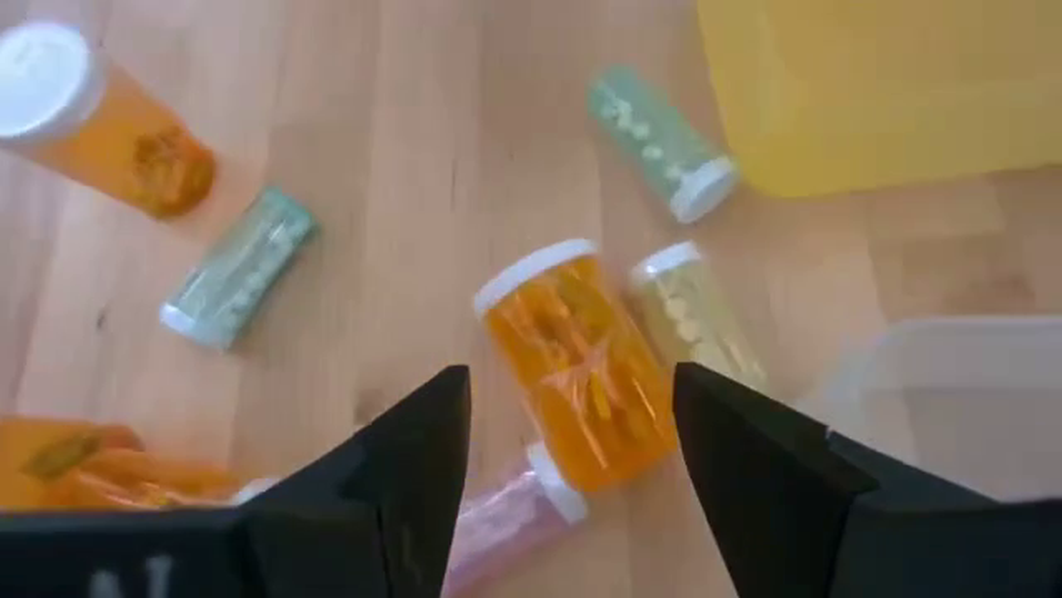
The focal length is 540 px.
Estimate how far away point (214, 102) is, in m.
0.241
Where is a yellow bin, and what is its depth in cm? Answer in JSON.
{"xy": [901, 110], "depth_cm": 17.6}
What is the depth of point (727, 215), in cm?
20.1
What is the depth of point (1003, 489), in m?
0.164
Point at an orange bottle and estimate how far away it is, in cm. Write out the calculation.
Location: (83, 122)
Endpoints: (74, 178), (123, 72)
Size in pixels = sqrt((123 - 74)^2 + (178 - 72)^2) = 117 px
Physical size ≈ 4.1 cm
Depth = focal length * physical size / size in pixels = 540 * 4.1 / 117 = 18.9 cm
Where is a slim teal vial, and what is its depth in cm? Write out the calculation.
Location: (691, 173)
Endpoints: (636, 159), (684, 120)
Size in pixels = sqrt((684 - 636)^2 + (159 - 120)^2) = 62 px
Physical size ≈ 2.3 cm
Depth = focal length * physical size / size in pixels = 540 * 2.3 / 62 = 20.0 cm
